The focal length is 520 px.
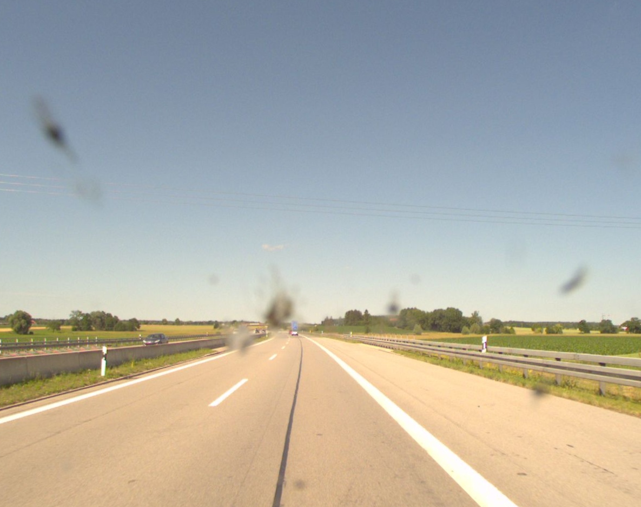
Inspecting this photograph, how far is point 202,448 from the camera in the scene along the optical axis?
260 inches

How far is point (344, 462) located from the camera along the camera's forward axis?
5767 millimetres

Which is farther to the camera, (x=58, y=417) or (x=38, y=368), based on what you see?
(x=38, y=368)

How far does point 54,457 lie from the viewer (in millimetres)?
6244

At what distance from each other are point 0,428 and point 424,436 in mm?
6972

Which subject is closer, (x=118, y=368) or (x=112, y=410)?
(x=112, y=410)

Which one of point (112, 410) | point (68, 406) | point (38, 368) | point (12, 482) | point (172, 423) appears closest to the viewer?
point (12, 482)

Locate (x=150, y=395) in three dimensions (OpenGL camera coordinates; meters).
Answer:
(-4.32, -3.53, -12.77)

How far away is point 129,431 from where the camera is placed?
7805mm

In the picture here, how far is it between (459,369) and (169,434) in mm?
13679

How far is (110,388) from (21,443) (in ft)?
25.4

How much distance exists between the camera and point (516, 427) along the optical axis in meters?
7.78

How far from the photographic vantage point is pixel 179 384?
15172mm

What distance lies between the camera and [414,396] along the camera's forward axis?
37.8ft

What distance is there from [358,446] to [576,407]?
526 centimetres

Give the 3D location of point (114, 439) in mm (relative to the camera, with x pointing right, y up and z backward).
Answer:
(-3001, -2658, -7228)

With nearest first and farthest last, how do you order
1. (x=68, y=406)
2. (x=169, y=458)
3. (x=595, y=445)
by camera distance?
(x=169, y=458) < (x=595, y=445) < (x=68, y=406)

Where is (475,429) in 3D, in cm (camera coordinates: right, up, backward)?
(230, -260, -763)

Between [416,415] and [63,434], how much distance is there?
577 cm

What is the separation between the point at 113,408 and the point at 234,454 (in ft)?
17.7

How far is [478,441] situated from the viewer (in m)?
6.83

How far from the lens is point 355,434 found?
748 cm

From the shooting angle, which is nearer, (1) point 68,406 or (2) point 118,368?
(1) point 68,406
